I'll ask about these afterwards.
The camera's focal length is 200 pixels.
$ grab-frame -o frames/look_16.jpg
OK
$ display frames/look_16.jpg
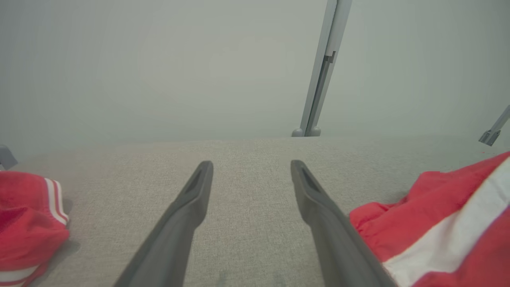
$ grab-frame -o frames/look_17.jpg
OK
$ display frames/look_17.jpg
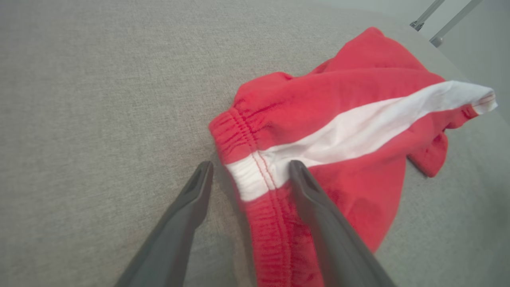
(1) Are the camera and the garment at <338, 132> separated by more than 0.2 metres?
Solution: no
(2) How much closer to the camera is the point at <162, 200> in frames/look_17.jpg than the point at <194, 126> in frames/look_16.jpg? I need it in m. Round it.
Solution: 0.53
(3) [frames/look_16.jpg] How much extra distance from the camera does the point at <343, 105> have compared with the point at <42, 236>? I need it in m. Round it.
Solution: 0.56
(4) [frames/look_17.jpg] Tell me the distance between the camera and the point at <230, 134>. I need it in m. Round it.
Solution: 0.10
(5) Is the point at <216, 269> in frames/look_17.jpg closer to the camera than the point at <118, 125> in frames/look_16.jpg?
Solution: yes
